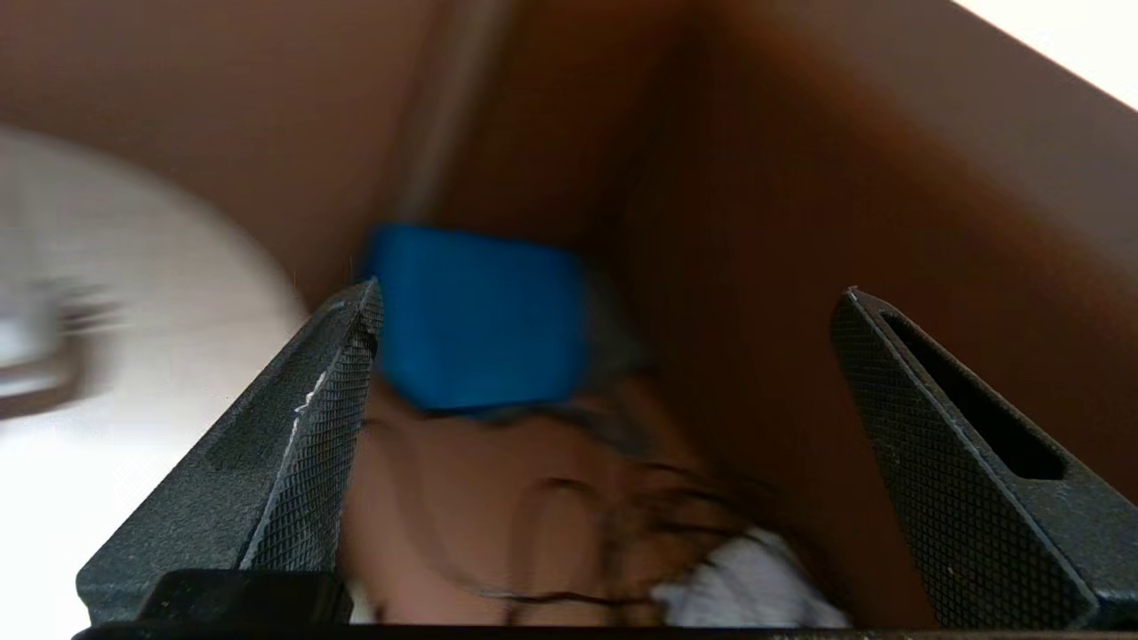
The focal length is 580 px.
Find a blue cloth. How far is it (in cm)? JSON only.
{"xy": [476, 316], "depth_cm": 72.8}
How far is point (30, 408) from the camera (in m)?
0.309
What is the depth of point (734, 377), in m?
0.722
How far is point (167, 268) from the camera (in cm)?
40.7
